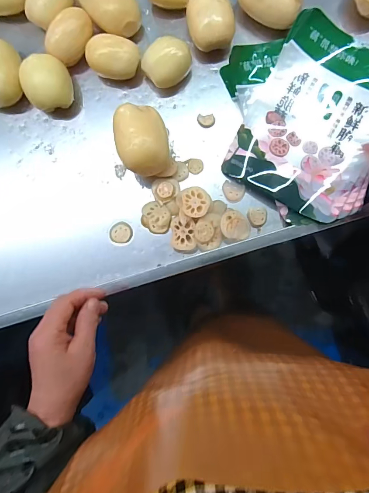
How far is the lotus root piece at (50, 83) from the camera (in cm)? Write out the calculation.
Endpoints: (46, 53), (46, 113)
Actual size ≈ 9.2 cm
Apparent size = 113 - 53 = 60 px
Focal length ≈ 330 px
Distance from the camera = focal length · actual size / apparent size = 330 · 9.2 / 60 = 50.6 cm
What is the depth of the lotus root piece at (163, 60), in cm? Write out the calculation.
Endpoints: (166, 36), (166, 90)
Actual size ≈ 8.6 cm
Apparent size = 90 - 36 = 54 px
Distance from the camera = focal length · actual size / apparent size = 330 · 8.6 / 54 = 52.6 cm
